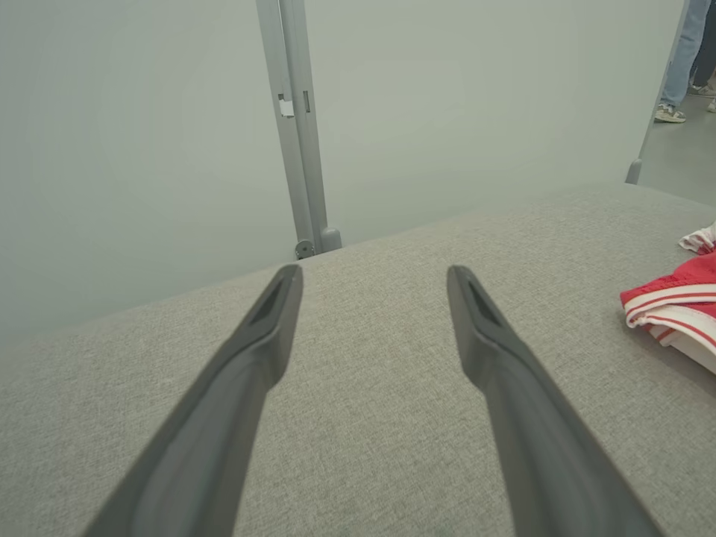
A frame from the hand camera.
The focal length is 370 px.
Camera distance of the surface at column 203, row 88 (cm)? Roughly 52.2 centimetres
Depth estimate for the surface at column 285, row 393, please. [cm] Roughly 24.5 centimetres
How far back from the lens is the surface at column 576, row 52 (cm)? Roughly 76.0 centimetres
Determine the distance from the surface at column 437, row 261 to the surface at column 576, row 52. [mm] Roughly 725 millimetres
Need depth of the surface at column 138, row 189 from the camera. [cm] Roughly 55.0 centimetres
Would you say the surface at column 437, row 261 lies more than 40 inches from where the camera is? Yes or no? No
